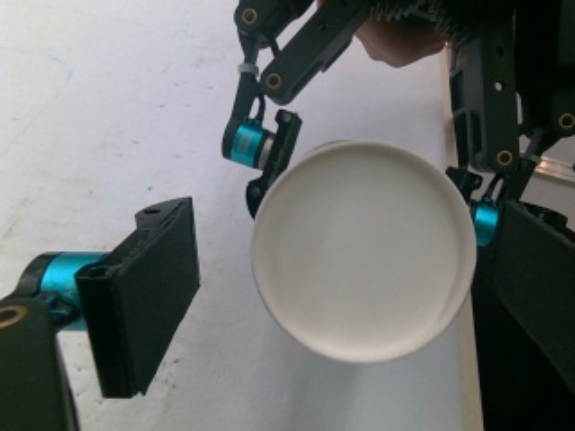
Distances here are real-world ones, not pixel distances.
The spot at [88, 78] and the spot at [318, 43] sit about 10.2 in from each other.
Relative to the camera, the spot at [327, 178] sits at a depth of 3.9 in.
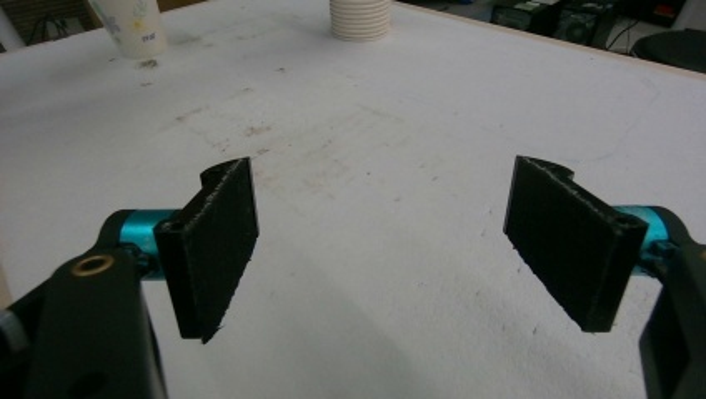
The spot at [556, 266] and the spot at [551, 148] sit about 7.8 in from each other.
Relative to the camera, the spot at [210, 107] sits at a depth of 12.7 in.
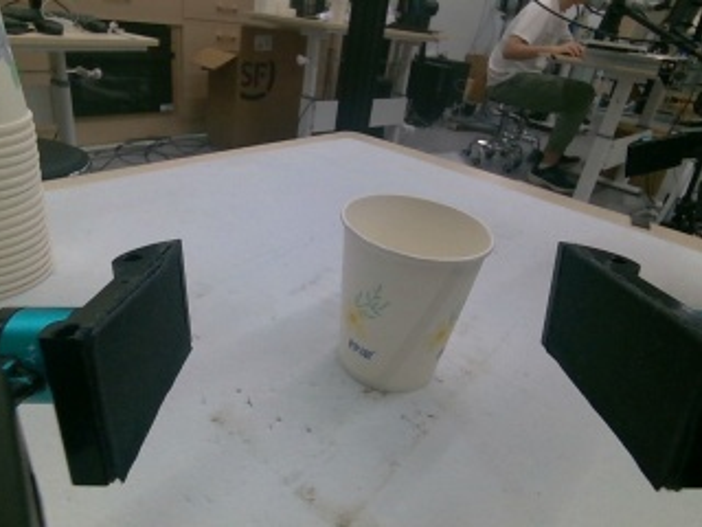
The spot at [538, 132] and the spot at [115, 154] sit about 116.7 in from each other.
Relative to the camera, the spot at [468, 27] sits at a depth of 180.0 in.
